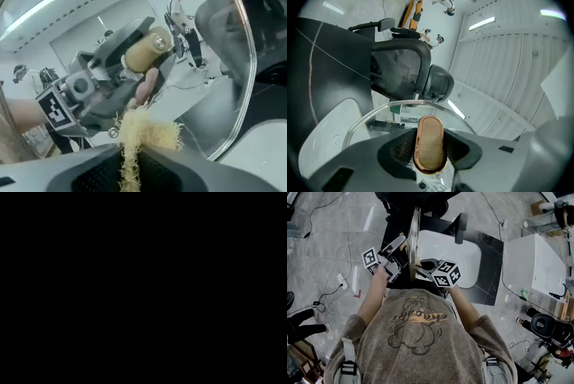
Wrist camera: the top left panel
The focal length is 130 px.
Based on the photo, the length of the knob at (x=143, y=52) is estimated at 0.06 meters.
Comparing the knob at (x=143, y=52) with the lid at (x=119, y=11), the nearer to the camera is the knob.
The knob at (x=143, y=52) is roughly 0.03 meters across.
